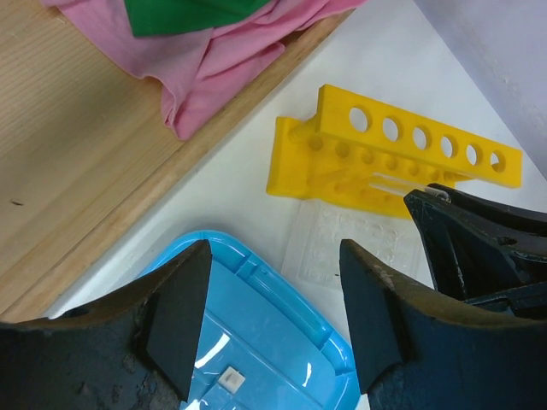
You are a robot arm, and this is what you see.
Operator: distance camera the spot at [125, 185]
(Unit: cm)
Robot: roughly 27.1cm
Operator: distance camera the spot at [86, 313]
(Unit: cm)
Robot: roughly 7.3cm
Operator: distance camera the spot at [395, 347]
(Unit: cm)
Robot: roughly 7.9cm
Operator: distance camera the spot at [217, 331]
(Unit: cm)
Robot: roughly 28.6cm
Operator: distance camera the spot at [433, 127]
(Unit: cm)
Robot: roughly 29.3cm
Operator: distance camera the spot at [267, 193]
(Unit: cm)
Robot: roughly 32.3cm
